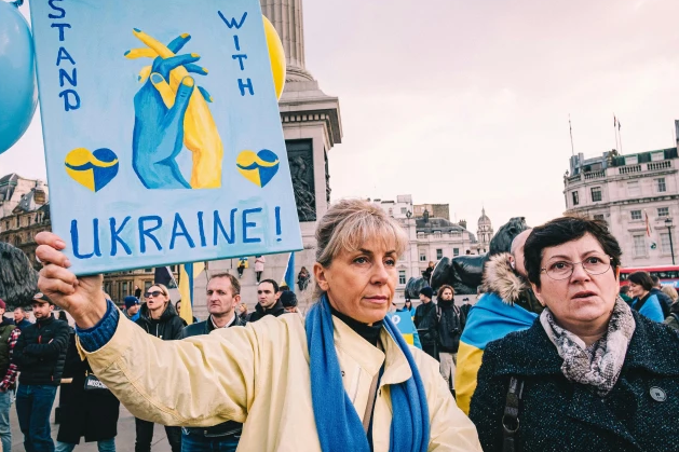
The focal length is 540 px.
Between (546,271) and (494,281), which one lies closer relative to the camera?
(546,271)

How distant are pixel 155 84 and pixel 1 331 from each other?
216 inches

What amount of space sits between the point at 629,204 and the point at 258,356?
6645 centimetres

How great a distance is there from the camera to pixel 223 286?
473 cm

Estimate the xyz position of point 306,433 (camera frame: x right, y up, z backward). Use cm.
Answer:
(-11, -65, -170)

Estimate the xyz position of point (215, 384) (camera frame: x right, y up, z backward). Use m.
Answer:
(-0.39, -0.50, -1.69)

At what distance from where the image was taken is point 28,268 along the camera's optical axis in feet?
24.8

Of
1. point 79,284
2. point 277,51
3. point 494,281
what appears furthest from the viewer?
point 277,51

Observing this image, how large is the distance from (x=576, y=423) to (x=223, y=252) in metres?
1.46

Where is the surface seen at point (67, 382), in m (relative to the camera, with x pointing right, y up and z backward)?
(-2.60, -1.49, -5.16)

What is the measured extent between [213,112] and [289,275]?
8.82m

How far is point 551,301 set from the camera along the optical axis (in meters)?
2.29

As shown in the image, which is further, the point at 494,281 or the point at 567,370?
the point at 494,281

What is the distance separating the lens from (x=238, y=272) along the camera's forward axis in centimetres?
1476

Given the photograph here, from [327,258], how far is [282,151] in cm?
48

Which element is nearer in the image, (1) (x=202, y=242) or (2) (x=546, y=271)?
(1) (x=202, y=242)

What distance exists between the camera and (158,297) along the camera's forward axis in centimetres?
543

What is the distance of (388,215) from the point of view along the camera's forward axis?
216 centimetres

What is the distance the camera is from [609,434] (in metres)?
1.99

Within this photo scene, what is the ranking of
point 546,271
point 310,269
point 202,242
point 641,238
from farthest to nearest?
point 641,238 → point 310,269 → point 546,271 → point 202,242

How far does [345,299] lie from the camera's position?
2.03m

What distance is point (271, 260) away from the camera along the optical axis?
1487cm

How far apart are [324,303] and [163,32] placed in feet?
4.17
